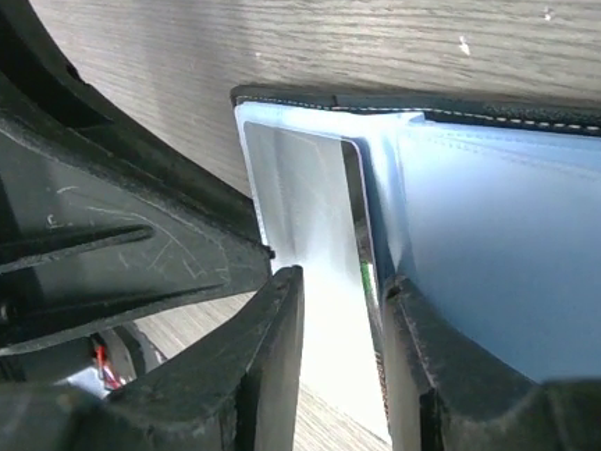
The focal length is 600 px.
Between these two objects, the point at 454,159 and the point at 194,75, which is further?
the point at 194,75

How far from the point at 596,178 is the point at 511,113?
2.1 centimetres

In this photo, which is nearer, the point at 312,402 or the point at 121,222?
the point at 121,222

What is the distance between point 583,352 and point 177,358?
7.2 centimetres

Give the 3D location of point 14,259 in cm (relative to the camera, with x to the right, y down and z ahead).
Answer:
(-7.2, 0.9, 15.8)

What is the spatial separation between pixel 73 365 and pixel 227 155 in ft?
1.09

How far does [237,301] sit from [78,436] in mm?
220

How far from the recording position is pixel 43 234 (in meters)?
0.17

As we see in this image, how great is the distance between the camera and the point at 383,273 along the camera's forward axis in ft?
0.49

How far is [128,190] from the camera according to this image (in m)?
0.16

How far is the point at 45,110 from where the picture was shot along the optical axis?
17.2 cm

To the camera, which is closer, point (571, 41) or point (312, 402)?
point (571, 41)

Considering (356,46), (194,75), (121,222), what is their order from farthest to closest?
(194,75)
(121,222)
(356,46)

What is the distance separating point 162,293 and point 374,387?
67mm

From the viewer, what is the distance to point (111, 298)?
6.83 inches

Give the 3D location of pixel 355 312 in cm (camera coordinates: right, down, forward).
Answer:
(1.5, 2.4, 16.5)

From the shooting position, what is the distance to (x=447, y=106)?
0.393 ft

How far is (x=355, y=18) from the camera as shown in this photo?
0.13 meters

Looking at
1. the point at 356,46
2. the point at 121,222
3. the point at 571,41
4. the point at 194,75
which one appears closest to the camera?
the point at 571,41

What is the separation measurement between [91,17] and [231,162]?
0.12 meters

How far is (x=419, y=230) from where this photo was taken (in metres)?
0.13

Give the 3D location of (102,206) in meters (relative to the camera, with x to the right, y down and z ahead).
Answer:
(-0.052, -0.005, 0.164)

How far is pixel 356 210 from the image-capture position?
14.7cm
